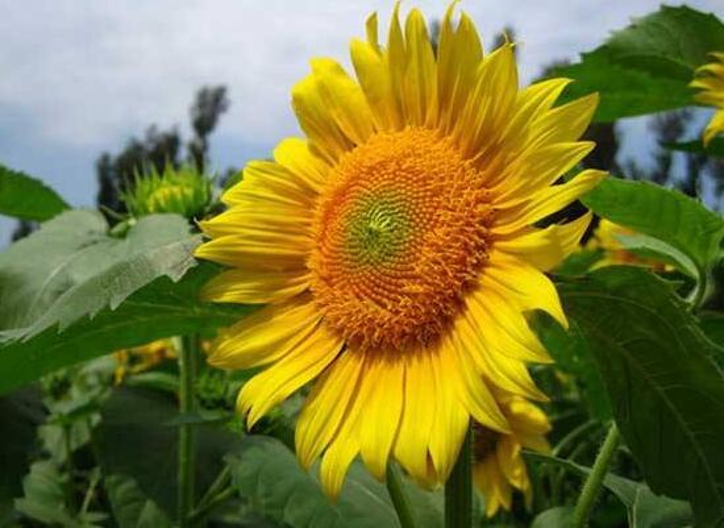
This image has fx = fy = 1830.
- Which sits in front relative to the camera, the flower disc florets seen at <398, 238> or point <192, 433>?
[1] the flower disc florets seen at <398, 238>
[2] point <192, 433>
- 1
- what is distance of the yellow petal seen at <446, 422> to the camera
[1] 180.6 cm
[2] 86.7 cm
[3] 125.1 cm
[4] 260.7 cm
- 2
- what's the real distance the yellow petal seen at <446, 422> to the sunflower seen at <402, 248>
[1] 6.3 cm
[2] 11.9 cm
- 2
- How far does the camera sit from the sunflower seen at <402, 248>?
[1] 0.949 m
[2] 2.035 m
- 1
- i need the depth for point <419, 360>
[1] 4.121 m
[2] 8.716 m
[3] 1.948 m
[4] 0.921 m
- 4
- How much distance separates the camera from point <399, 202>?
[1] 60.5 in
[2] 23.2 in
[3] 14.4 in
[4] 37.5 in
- 4
